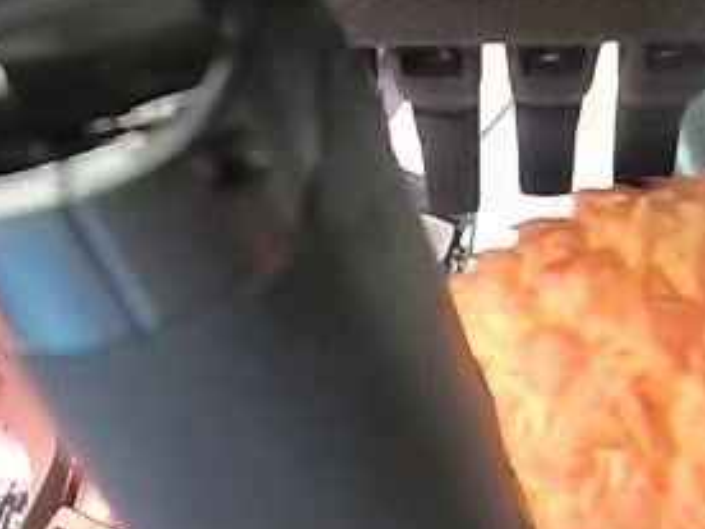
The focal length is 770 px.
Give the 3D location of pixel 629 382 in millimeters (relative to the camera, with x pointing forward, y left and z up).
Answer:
(117, -44, -19)

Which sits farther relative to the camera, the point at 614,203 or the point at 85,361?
the point at 614,203

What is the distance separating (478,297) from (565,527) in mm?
44

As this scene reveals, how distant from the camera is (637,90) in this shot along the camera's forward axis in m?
0.116

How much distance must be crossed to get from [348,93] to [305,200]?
0.035ft

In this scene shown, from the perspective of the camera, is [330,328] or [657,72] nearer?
[330,328]

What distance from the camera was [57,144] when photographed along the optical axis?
0.060m

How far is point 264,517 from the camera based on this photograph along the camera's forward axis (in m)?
0.065

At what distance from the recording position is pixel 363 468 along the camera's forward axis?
6.5 cm

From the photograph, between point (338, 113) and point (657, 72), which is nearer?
point (338, 113)

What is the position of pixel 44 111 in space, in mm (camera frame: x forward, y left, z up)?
(59, 22, 11)

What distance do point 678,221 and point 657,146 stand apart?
1.6 cm

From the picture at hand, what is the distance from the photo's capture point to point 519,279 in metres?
0.136

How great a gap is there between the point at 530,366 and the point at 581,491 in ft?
0.071

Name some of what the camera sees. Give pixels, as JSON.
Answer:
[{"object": "pineapple", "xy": [683, 376]}]

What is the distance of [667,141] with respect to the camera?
12.8cm

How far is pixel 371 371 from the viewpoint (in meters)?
0.062

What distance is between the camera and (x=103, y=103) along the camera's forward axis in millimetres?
59
